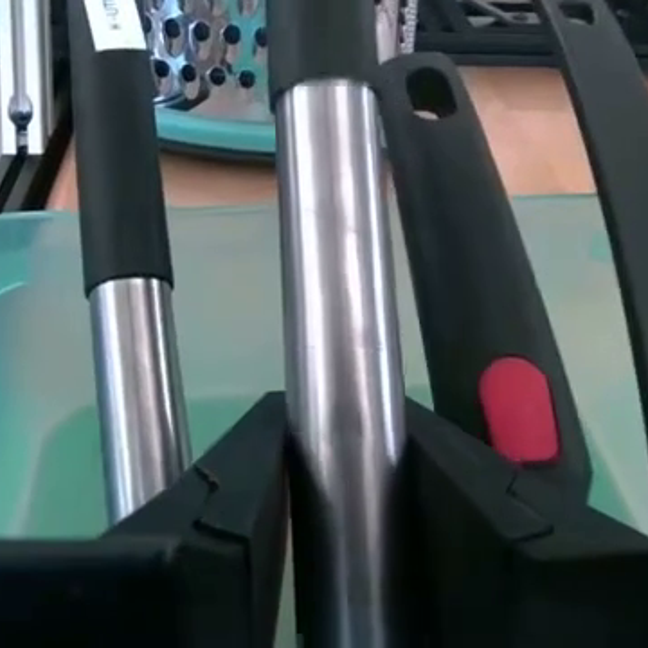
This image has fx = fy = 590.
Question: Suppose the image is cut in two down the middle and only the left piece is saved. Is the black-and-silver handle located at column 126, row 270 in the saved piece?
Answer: yes

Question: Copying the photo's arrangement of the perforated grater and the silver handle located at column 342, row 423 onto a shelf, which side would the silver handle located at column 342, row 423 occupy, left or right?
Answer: right

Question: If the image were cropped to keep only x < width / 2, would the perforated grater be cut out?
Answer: no

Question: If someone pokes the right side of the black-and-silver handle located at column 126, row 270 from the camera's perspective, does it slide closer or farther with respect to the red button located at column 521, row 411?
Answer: farther

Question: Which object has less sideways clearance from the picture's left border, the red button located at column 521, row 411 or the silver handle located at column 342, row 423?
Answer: the silver handle

